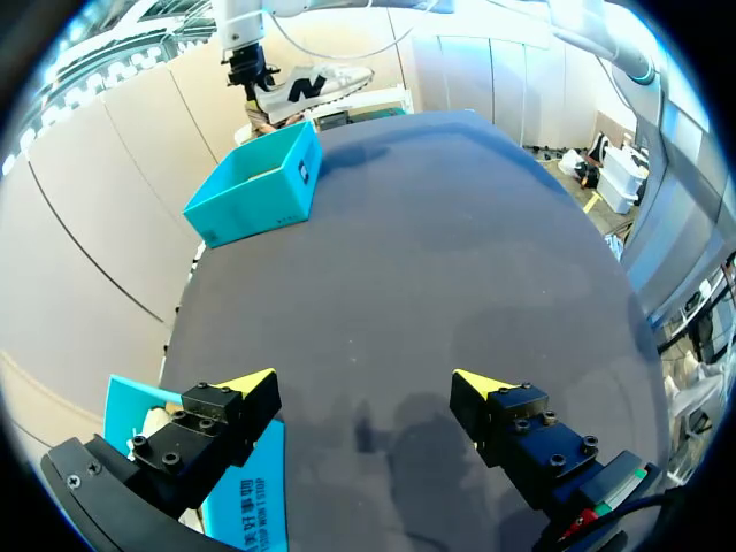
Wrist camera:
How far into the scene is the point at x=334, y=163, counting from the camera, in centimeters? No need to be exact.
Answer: approx. 67 centimeters
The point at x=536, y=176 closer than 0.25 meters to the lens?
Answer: no
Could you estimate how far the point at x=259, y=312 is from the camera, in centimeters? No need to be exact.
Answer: approx. 40 centimeters
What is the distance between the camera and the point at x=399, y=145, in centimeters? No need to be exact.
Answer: approx. 67 centimeters
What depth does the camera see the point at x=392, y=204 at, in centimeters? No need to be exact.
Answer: approx. 49 centimeters
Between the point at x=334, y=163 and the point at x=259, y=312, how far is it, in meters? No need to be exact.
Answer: approx. 0.50 meters
